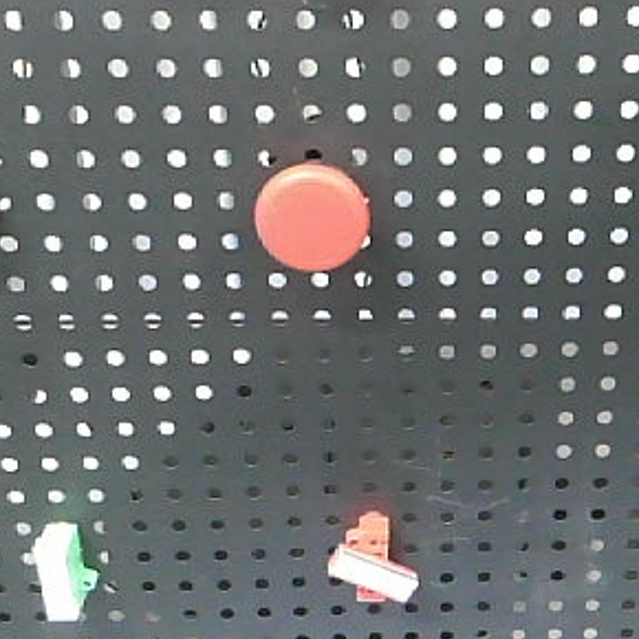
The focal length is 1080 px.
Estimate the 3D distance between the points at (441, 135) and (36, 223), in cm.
14.9
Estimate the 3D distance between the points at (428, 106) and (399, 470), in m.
0.150
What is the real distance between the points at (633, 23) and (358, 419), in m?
0.182
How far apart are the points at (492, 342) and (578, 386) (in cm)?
4.0
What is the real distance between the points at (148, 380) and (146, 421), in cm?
2.0
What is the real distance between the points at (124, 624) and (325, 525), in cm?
10.4
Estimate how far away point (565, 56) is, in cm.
36.8
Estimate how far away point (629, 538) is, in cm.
45.7
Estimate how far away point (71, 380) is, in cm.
41.7
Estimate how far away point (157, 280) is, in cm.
39.8
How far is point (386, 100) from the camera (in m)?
0.373
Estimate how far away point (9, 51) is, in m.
0.365
